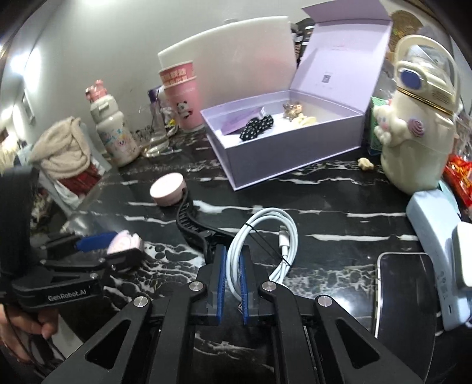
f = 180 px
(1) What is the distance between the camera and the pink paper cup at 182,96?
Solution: The distance between the lens and the pink paper cup at 182,96 is 13.9 in.
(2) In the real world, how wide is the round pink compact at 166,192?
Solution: The round pink compact at 166,192 has a width of 1.9 in.
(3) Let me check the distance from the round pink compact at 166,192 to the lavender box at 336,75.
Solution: The round pink compact at 166,192 and the lavender box at 336,75 are 13.8 in apart.
